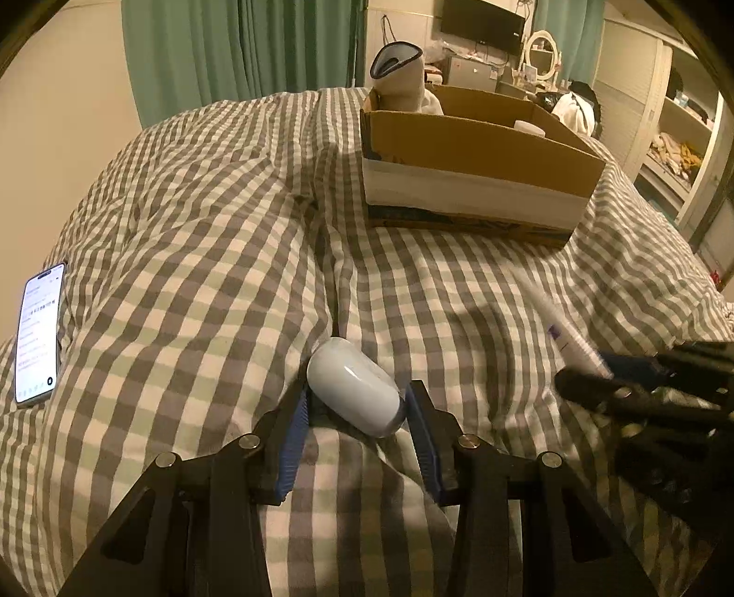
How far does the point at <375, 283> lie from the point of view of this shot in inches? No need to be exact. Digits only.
8
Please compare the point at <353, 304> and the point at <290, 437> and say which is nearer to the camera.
point at <290, 437>
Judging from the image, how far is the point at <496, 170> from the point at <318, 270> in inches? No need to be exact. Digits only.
6
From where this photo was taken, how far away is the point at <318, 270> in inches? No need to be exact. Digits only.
8
